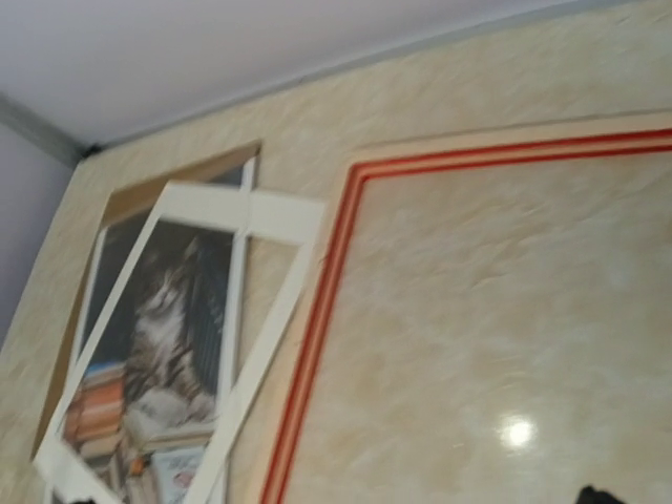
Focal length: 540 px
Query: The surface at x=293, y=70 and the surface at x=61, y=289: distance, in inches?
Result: Roughly 18.4 in.
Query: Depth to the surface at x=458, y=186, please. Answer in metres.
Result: Its depth is about 0.436 m.
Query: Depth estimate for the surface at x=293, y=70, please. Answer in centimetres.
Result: 64.9 cm from the camera.
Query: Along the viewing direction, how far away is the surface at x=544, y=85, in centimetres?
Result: It's 43.3 cm away.
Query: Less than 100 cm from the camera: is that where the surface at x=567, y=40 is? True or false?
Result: true
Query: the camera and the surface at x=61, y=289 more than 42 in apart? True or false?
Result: false
